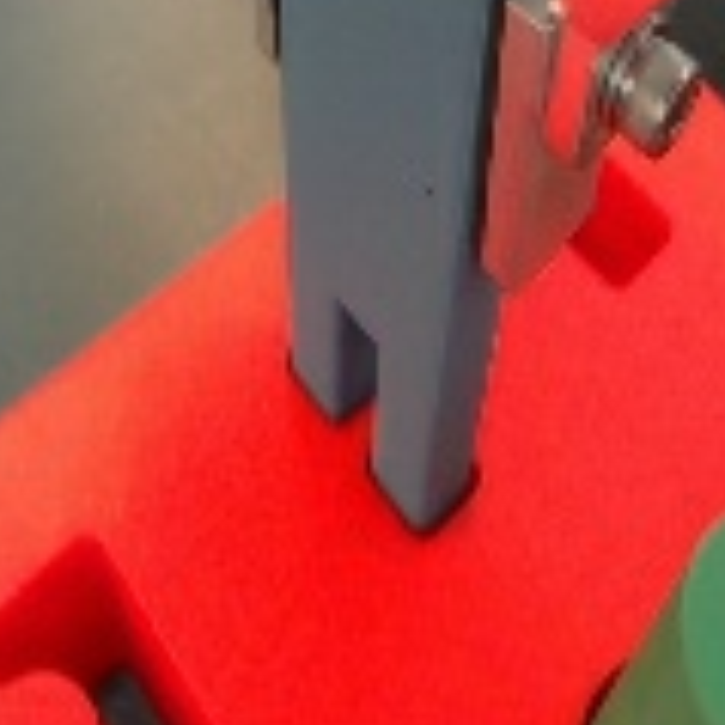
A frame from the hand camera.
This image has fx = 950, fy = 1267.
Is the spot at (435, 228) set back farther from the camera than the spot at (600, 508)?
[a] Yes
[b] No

b

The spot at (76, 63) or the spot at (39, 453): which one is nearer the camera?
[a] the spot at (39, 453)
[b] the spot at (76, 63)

a

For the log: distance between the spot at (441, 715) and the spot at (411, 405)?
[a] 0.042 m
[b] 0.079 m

a

